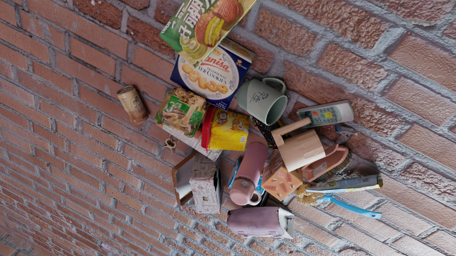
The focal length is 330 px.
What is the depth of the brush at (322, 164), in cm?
89.3
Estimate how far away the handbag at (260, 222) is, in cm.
111.4
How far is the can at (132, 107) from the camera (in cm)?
102.6
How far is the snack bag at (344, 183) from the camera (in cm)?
90.3
